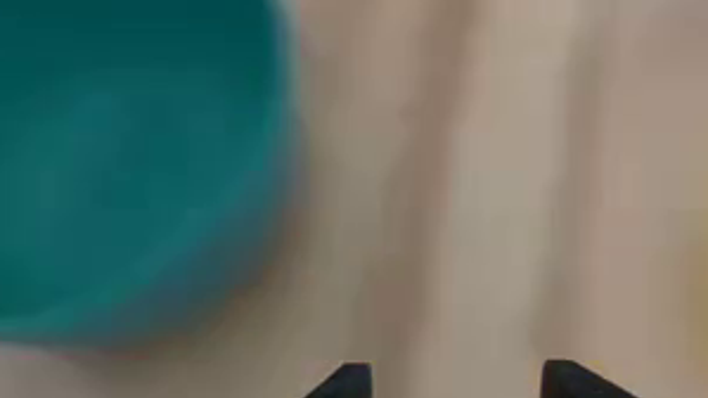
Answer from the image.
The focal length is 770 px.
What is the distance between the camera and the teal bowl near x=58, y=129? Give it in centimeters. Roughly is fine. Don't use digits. twenty-nine centimetres
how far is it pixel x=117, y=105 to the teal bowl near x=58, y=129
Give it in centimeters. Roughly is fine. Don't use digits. two centimetres
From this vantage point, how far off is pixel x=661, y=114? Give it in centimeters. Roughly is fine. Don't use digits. twenty-six centimetres
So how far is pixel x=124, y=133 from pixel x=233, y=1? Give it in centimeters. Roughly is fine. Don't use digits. seven centimetres
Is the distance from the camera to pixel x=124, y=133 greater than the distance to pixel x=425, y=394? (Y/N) Y
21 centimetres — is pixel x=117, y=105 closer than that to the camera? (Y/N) N
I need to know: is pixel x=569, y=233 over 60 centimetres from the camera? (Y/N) N
